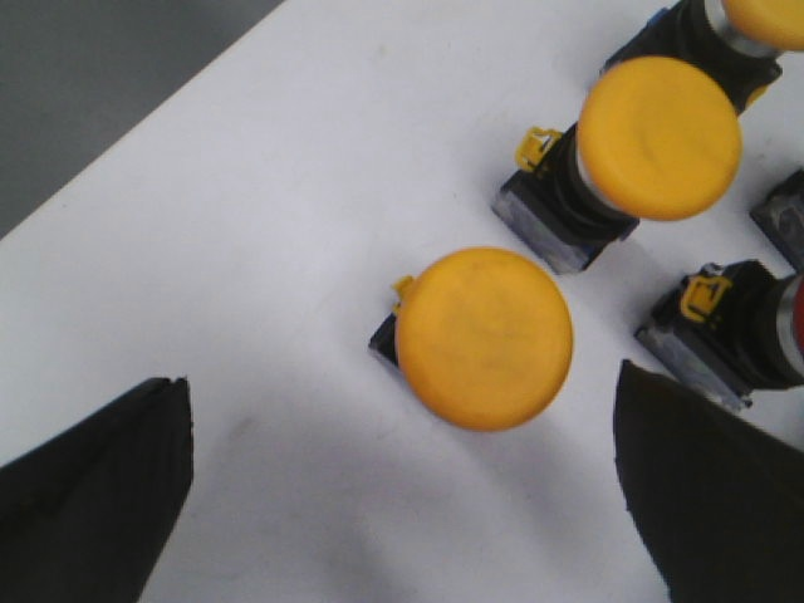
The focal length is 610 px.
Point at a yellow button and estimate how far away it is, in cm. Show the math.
Location: (484, 327)
Endpoints: (484, 248), (484, 430)
Span in the image = 430 - 248 = 182 px
Real span: about 3.8 cm
Distance from the camera = focal length * real span / span in the image = 610 * 3.8 / 182 = 12.7 cm
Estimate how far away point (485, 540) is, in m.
0.20
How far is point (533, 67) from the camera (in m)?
0.22
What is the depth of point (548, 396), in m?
0.13
